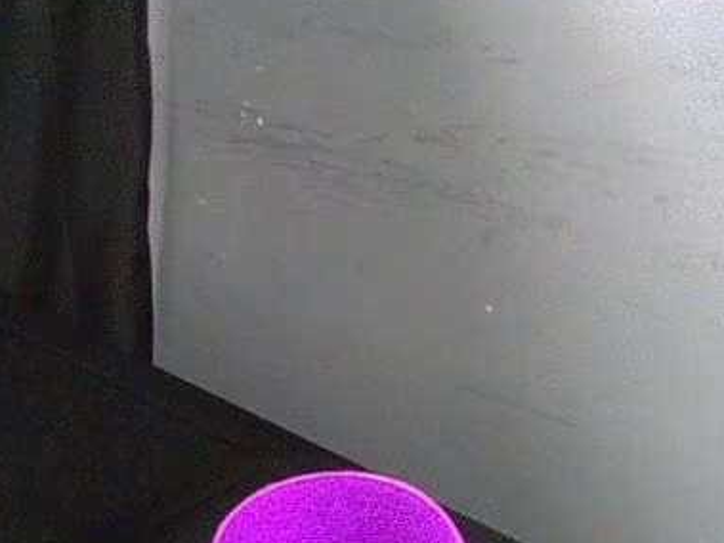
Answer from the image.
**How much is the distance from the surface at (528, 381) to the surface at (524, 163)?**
208 millimeters.

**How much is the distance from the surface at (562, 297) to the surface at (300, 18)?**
405 millimeters.

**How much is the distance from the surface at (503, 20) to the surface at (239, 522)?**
640 millimeters.

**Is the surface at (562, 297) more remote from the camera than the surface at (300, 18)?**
No.

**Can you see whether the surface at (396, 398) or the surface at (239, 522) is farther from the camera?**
The surface at (396, 398).

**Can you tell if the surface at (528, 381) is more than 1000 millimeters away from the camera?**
No.

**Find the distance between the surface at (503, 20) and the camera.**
707 millimeters.

